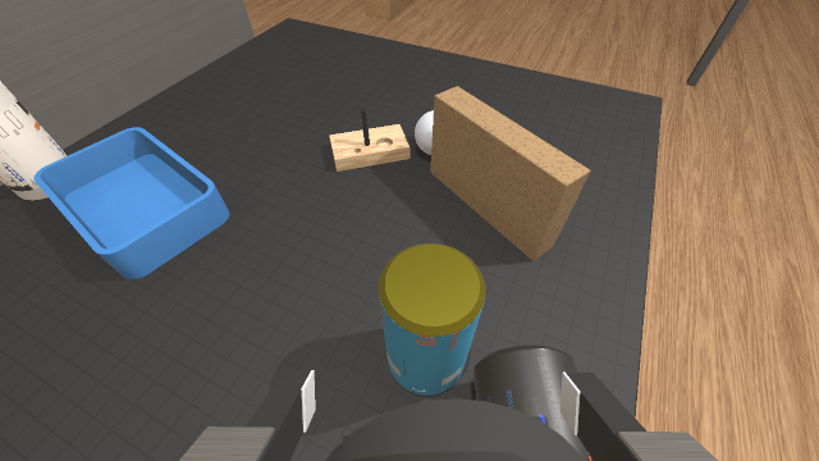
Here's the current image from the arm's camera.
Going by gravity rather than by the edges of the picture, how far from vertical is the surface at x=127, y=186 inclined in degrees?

90 degrees.

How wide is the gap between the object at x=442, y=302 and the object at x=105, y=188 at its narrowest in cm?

23.8 cm.

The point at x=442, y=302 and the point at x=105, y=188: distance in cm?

45.8 cm.

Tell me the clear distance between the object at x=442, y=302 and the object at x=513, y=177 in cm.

11.8 cm.

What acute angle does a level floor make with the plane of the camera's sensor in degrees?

40 degrees.

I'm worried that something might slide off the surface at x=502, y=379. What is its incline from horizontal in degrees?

41 degrees.

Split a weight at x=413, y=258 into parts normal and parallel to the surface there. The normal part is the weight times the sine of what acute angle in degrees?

90 degrees.

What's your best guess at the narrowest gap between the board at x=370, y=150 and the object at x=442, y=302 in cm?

22.6 cm.

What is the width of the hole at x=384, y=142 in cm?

2.1 cm.

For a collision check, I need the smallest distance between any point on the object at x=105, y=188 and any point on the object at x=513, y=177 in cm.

24.5 cm.

